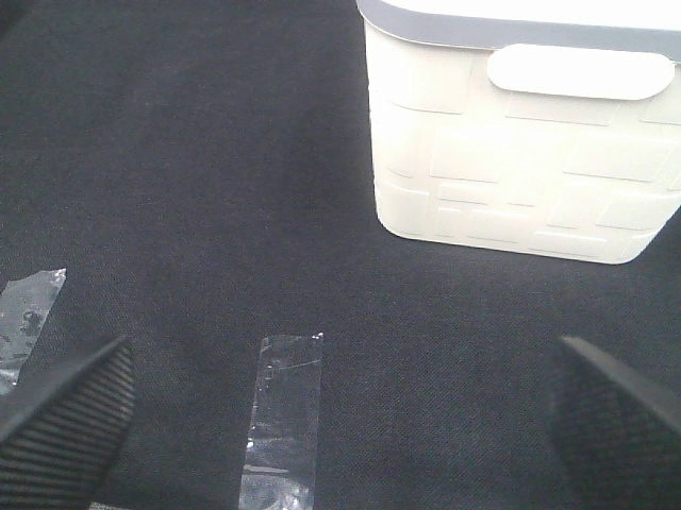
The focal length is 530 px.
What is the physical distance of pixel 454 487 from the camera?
0.323 meters

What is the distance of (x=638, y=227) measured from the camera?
367 mm

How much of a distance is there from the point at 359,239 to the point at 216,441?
0.189 meters

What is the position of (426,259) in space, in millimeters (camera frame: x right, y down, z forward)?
(69, 19, 428)

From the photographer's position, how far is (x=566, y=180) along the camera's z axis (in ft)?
1.114

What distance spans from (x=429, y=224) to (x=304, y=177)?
136 millimetres

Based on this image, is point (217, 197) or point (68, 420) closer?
point (68, 420)

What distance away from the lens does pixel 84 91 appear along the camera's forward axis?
0.571 meters

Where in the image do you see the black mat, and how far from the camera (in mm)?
(192, 159), 504 mm

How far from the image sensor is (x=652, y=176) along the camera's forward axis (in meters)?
0.322

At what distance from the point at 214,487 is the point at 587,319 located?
0.281 metres

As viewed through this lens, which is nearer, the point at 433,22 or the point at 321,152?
the point at 433,22

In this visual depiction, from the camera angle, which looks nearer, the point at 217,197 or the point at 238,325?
the point at 238,325

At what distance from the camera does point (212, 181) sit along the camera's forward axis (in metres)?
0.487

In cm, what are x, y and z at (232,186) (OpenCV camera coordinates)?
(-9.8, -4.6, 48.2)

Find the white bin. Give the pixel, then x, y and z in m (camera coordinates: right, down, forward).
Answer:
[512,159], at (0.107, -0.048, 0.332)

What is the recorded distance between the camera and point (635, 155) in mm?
310

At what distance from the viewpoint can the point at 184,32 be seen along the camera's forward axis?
0.640m

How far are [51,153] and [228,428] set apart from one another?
33.2 cm
